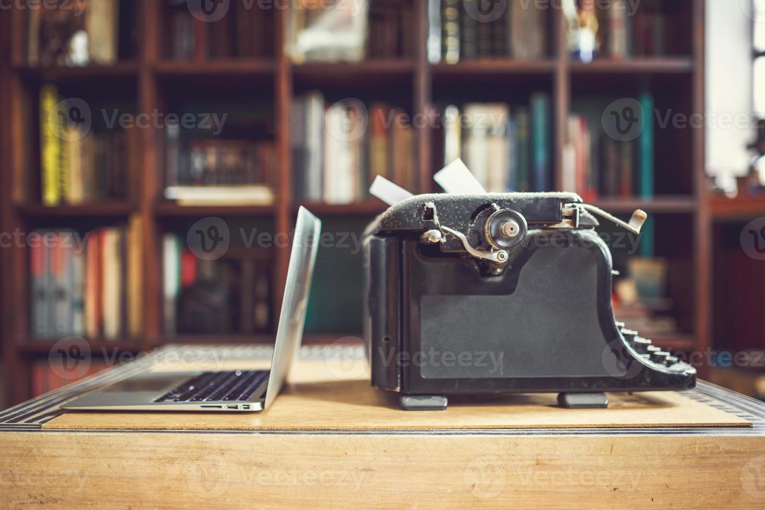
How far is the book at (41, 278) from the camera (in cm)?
186.1
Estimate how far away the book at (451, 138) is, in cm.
184.7
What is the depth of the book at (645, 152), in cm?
189.4
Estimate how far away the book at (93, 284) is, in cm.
185.5
